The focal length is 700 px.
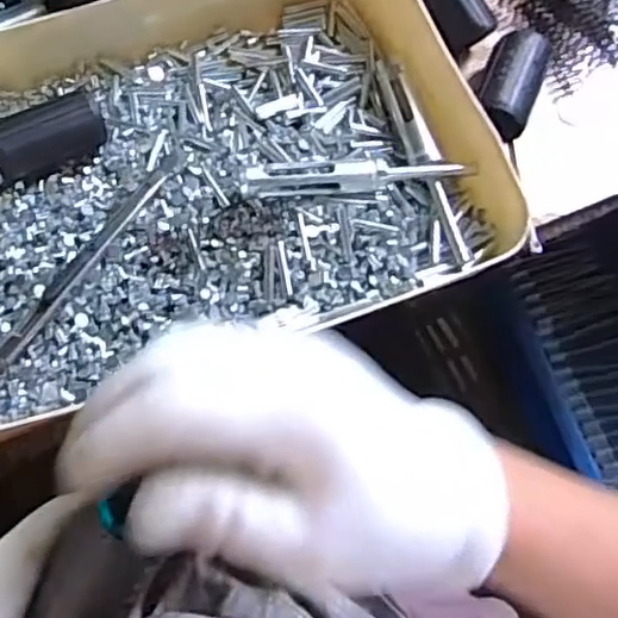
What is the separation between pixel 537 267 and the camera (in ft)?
2.373

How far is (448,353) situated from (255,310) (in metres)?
0.434

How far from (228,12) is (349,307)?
0.671 feet

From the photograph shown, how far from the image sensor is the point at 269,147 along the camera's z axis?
388mm

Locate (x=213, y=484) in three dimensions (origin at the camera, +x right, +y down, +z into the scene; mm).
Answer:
(-31, 51, 222)

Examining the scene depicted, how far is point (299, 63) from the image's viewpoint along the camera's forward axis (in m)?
0.423

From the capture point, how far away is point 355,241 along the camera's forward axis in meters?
0.370

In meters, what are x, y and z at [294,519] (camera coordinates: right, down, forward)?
(-0.007, 0.061, 0.225)

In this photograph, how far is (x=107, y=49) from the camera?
0.411m

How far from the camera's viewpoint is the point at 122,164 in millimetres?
372

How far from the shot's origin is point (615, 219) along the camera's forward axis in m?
0.719

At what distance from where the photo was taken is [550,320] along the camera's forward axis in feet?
2.372

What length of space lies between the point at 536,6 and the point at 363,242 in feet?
0.734

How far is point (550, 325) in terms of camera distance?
0.723m

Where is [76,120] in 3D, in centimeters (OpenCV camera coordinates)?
(-12.3, -10.0, 34.5)
